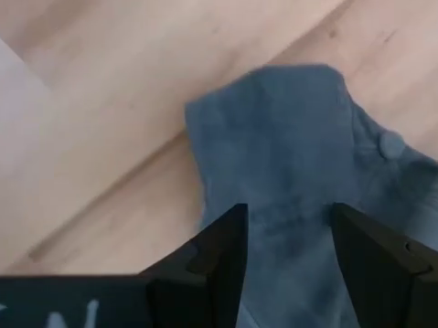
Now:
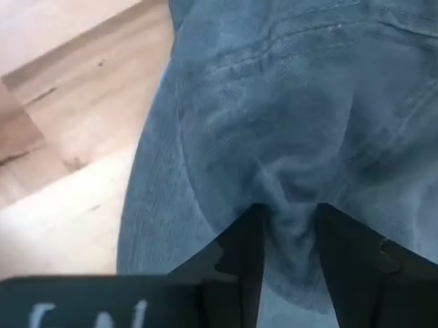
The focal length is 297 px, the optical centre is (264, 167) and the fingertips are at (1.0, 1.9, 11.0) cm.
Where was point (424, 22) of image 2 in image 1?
[352, 141]
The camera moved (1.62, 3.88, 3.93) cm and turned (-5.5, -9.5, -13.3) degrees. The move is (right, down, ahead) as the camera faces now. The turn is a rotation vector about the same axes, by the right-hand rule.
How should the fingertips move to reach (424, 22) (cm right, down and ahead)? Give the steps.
In image 1: (352, 141)
Lens distortion: small
Without the rotation = (352, 141) rotated by (5.5, 9.5, 13.3) degrees = (417, 138)
Parallax in y = 138 - 22 = 116 px
Pixels from centre = 138 - 167 = -29 px
Depth = (focal length * move down - pixels from centre * move ahead) / parallax = (297 * 3.88 - (-29) * 3.93) / 116 = (1152.36 - (-113.97)) / 116 = 1266.33 / 116 = 10.9 cm
Right of the camera = (x - centre x) * depth / focal length = (424 - 264) * 10.9 / 297 = 5.9 cm
Down from the camera = (y - centre y) * depth / focal length = (22 - 167) * 10.9 / 297 = -5.3 cm
From the fingertips = (right, down, depth) - fingertips = (5.9, -5.3, 10.9) - (1.0, 1.9, 11.0) = (4.9, -7.2, -0.1) cm
Would the fingertips close on that exact spot? no
